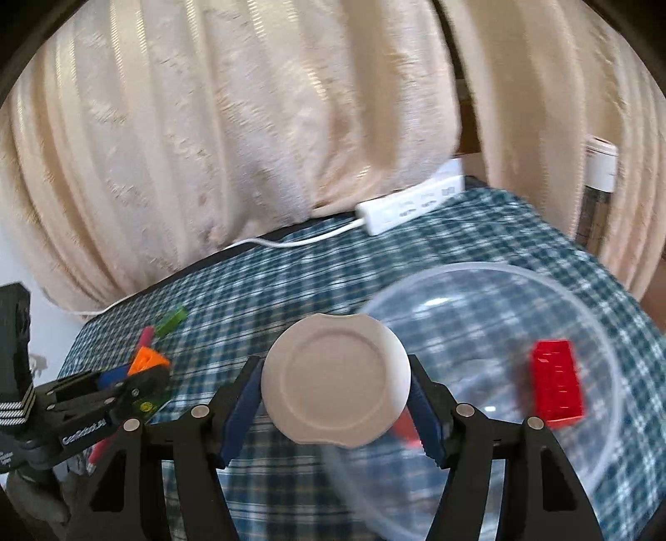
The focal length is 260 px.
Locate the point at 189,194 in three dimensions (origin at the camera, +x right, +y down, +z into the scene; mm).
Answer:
(-268, -181, 393)

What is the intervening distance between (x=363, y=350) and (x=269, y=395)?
46 millimetres

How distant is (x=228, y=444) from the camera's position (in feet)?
0.218

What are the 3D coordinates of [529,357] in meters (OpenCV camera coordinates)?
(0.156, 0.052, 0.157)

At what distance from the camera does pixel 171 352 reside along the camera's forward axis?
0.300 metres

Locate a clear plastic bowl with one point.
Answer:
(491, 291)

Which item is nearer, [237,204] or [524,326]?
[524,326]

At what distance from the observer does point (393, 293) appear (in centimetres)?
21.6

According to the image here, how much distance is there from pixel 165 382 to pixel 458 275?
0.266 metres

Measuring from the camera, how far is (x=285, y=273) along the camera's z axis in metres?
0.355

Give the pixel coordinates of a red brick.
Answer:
(556, 385)

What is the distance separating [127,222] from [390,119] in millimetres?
526

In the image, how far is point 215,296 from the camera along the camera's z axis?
37.2 cm

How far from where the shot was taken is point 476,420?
68mm

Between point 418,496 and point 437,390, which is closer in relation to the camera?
point 437,390

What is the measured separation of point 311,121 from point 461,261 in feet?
0.931

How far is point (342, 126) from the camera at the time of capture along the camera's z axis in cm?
35.4

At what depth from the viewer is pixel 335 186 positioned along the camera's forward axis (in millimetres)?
406

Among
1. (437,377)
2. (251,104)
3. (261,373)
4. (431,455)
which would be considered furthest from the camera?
(251,104)

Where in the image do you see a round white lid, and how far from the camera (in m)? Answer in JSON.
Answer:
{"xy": [335, 381], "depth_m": 0.104}
